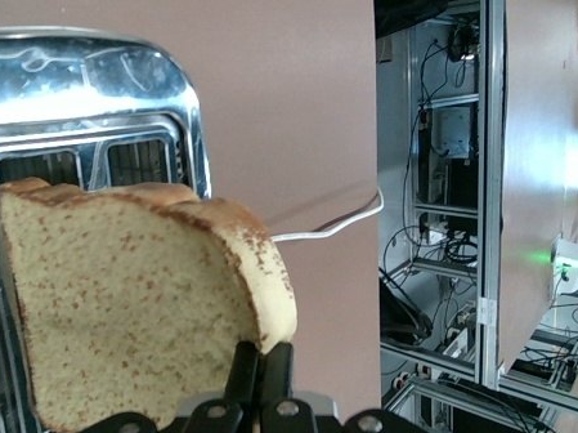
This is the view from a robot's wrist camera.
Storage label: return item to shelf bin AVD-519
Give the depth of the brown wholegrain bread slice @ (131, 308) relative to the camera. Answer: Approximately 18.3 centimetres.
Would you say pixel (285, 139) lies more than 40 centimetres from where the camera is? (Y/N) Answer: Y.
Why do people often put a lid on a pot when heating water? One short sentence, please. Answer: A lid traps heat and steam, so the water boils faster.
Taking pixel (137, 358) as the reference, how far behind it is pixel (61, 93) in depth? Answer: Close to 3.6 centimetres.
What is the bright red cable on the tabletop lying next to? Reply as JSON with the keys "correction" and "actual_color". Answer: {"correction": "The cable on the tabletop is not red", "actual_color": "white"}
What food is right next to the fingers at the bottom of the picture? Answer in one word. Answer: Bread
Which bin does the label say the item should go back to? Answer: Bin AVD-519
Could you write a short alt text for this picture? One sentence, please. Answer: A black gripper holds a thick slice of bread beside a shiny metal appliance, with a metal frame full of cables in the background.
